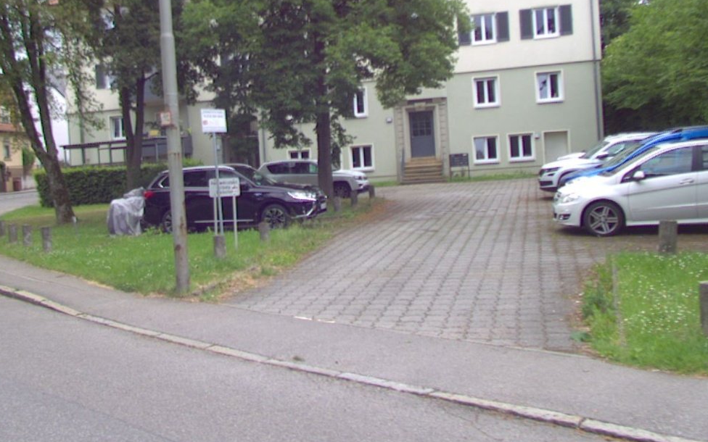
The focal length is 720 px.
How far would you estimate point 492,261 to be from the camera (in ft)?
37.4

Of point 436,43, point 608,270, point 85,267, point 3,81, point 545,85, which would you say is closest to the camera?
point 608,270

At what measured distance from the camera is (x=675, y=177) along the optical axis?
42.7ft

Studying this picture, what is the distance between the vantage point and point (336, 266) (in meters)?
11.7

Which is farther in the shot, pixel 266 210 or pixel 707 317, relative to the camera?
pixel 266 210

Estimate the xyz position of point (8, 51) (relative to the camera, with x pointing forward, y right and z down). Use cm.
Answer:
(2170, -1096, -520)

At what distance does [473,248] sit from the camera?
499 inches

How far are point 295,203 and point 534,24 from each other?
73.6 ft

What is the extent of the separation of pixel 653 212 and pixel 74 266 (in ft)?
33.1

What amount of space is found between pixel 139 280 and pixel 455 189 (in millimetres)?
20362

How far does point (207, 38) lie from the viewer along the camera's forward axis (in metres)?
22.2

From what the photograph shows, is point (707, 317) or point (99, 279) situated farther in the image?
point (99, 279)

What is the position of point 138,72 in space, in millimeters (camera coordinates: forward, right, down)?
(25373, -7803, -5242)

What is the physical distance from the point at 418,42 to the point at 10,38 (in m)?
12.1

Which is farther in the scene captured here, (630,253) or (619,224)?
(619,224)

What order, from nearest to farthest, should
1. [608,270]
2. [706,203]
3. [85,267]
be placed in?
[608,270] < [85,267] < [706,203]

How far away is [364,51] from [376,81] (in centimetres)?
735

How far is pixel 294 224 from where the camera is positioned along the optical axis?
15.7 metres

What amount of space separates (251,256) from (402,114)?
24376mm

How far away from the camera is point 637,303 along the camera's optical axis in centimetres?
765

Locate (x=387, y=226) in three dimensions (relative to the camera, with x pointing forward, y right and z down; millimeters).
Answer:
(17171, 742, 116)

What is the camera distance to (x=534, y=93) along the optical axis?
116ft

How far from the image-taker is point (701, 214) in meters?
13.0
